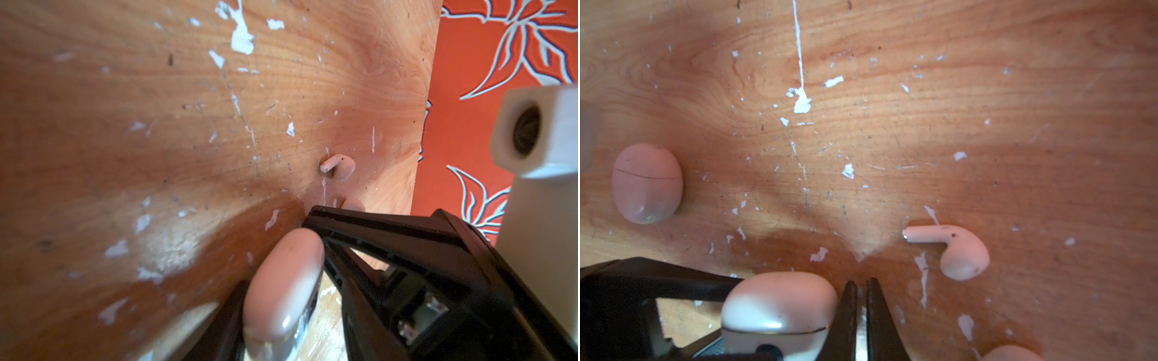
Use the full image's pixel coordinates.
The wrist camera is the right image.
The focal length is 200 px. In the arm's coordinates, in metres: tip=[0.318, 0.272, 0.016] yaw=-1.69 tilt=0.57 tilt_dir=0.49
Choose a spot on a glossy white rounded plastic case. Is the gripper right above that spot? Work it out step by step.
Glossy white rounded plastic case: at (779, 300)
Spot straight below the gripper: (867, 287)
Error right in the picture ≈ -0.029 m
Error up in the picture ≈ 0.003 m
Picture right, in the arm's axes = (cos(yaw), sin(yaw)) = (cos(-1.69), sin(-1.69)) = (-0.119, -0.993)
Picture up, in the arm's axes = (-sin(yaw), cos(yaw)) = (0.993, -0.119)
Move = error right · picture right + error up · picture up = -0.029 · (-0.119, -0.993) + 0.003 · (0.993, -0.119) = (0.006, 0.028) m
Goal = tip + move = (0.318, 0.272) + (0.006, 0.028) = (0.324, 0.300) m
Distance to move = √(0.006² + 0.028²) = 0.029 m
Lined up (within 0.02 m)? 0.029 ≥ 0.02, so no
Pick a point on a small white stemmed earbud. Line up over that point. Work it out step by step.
Small white stemmed earbud: at (956, 249)
Spot straight below the gripper: (867, 287)
Error right in the picture ≈ 0.038 m
Error up in the picture ≈ 0.025 m
Picture right, in the arm's axes = (cos(yaw), sin(yaw)) = (cos(-1.69), sin(-1.69)) = (-0.119, -0.993)
Picture up, in the arm's axes = (-sin(yaw), cos(yaw)) = (0.993, -0.119)
Move = error right · picture right + error up · picture up = 0.038 · (-0.119, -0.993) + 0.025 · (0.993, -0.119) = (0.020, -0.041) m
Goal = tip + move = (0.318, 0.272) + (0.020, -0.041) = (0.338, 0.231) m
Distance to move = √(0.020² + (-0.041)²) = 0.046 m
Lined up before moving (within 0.02 m)? 0.046 ≥ 0.02, so no
